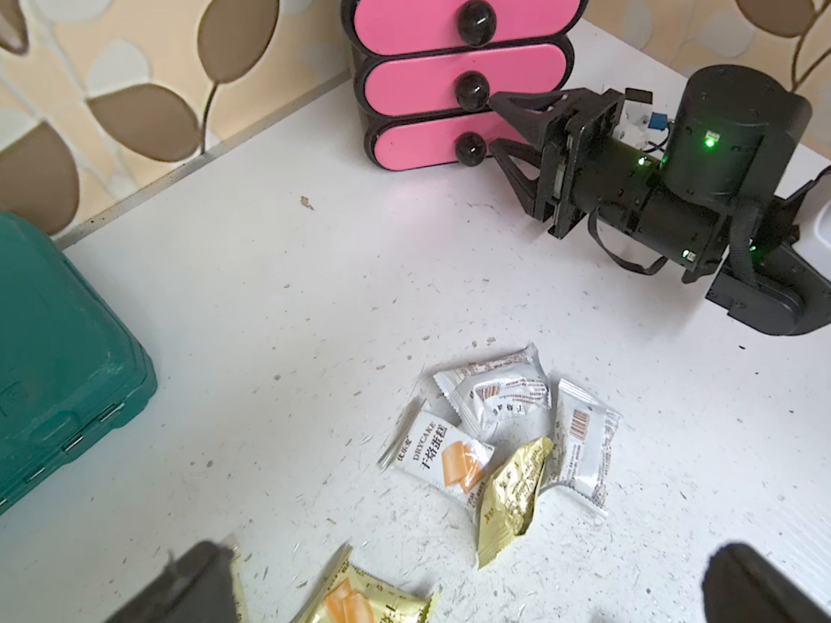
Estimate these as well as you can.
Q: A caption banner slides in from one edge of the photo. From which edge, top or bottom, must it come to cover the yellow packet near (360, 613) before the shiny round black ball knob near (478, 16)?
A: Bottom
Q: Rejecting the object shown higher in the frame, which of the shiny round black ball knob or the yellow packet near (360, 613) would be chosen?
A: The yellow packet
